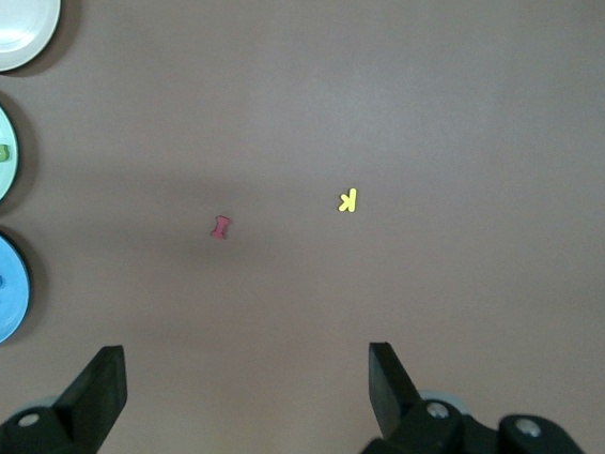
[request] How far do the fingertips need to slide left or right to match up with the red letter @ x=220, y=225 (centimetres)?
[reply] Left 6.5 centimetres.
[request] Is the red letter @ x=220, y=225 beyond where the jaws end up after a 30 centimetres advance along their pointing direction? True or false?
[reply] True.
